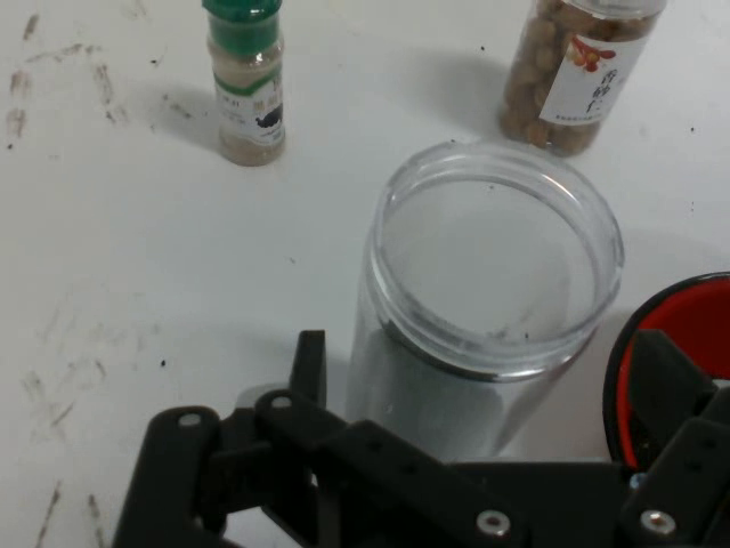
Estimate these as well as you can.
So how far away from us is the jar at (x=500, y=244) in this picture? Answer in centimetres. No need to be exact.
17 cm

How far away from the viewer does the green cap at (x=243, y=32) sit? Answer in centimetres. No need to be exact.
32 cm

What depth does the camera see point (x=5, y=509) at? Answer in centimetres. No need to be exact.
29 cm

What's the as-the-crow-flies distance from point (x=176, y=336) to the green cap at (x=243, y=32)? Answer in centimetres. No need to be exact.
15 cm

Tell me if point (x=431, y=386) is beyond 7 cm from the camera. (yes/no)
Yes

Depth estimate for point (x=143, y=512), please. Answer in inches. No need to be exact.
4 in

